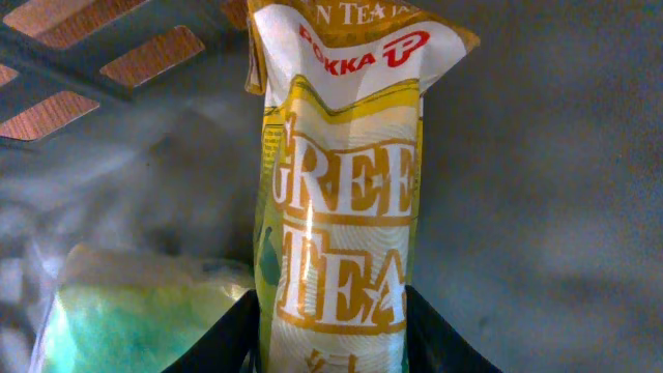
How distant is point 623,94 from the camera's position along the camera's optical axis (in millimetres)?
103

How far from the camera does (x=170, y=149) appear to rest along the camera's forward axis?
117 millimetres

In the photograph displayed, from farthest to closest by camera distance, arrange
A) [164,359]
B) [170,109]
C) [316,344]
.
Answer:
[170,109]
[164,359]
[316,344]

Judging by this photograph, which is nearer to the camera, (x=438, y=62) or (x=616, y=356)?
(x=438, y=62)

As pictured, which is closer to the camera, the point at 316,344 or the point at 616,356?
the point at 316,344

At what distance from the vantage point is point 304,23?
7.4 centimetres

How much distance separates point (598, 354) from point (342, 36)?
0.409 ft

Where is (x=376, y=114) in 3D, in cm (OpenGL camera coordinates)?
(0.9, 1.5, -7.1)

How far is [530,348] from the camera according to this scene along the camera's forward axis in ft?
0.357

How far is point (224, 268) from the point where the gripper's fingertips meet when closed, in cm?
3.9

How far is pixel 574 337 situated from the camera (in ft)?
0.352

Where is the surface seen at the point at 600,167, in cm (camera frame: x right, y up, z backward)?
(8.4, 0.6, -10.4)

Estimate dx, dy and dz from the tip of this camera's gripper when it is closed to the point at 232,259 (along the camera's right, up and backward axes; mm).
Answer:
(-34, 9, -21)

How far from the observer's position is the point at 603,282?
106 mm

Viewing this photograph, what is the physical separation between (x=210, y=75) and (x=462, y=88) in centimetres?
8.3

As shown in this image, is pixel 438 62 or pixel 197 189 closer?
pixel 438 62

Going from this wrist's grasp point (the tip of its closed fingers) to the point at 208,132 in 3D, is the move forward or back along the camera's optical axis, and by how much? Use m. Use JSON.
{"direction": "forward", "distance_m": 0.020}

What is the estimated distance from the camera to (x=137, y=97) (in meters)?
0.113

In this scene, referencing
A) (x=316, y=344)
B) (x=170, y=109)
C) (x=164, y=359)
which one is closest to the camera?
(x=316, y=344)

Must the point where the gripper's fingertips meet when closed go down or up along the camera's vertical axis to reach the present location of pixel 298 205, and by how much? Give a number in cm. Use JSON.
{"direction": "up", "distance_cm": 3.0}

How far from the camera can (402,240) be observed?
2.78 inches

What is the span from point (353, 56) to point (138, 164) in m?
0.087

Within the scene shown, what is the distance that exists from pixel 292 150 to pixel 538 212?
84 millimetres

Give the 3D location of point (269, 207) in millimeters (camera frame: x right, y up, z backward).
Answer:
(-14, -5, -75)

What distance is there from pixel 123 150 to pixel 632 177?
0.549ft

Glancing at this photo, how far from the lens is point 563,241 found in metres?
0.106
